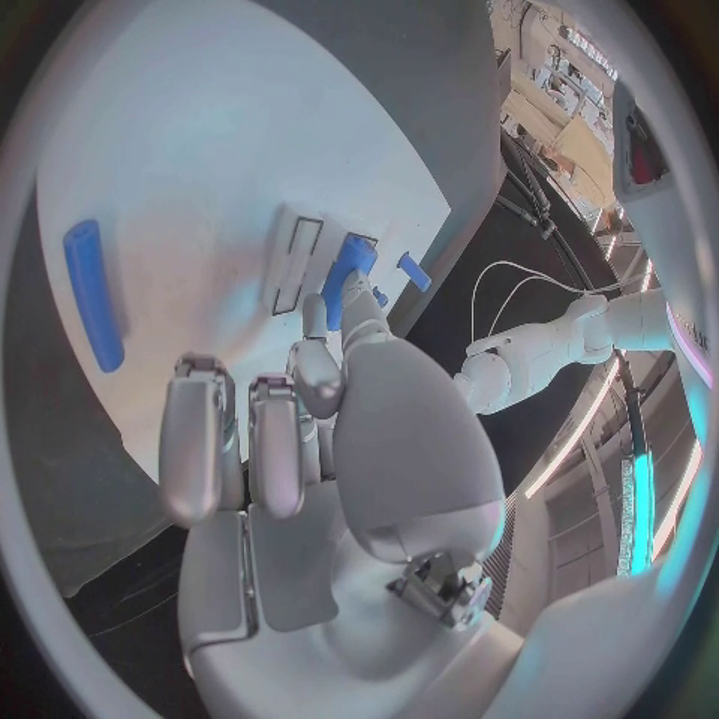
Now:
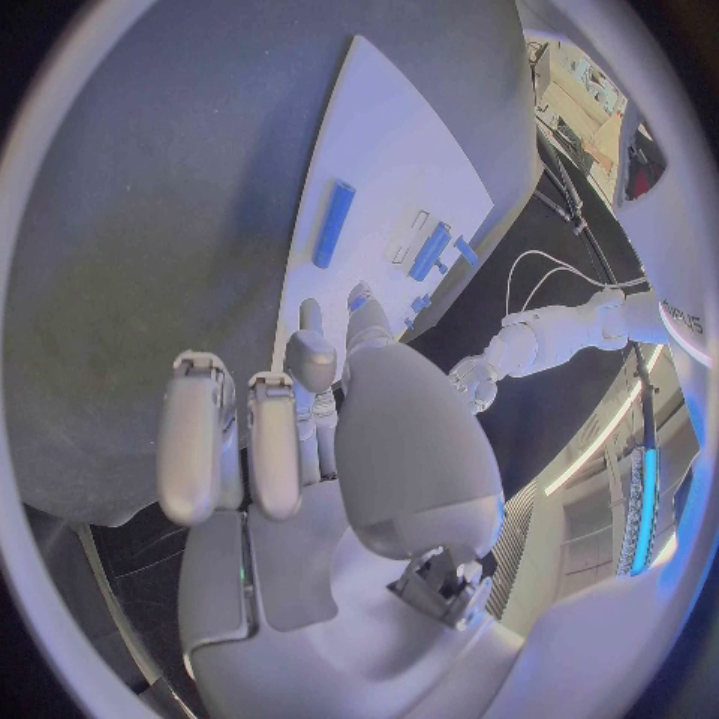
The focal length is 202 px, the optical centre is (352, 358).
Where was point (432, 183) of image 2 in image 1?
[327, 170]
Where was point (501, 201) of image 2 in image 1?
[460, 208]
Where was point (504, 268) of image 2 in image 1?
[465, 286]
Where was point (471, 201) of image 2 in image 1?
[416, 204]
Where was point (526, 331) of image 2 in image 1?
[496, 361]
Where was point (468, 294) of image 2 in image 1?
[428, 316]
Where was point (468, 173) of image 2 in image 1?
[404, 156]
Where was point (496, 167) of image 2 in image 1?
[451, 156]
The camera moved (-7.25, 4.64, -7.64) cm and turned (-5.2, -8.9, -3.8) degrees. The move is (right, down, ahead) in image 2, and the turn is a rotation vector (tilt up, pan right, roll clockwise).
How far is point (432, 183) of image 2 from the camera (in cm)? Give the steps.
Same point in image 1: (327, 170)
Lens distortion: too large to triangulate
Depth by eye ≈ 16.2 cm
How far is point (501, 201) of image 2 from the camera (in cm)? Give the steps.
Same point in image 1: (460, 208)
Lens distortion: too large to triangulate
Depth by eye ≈ 31.3 cm
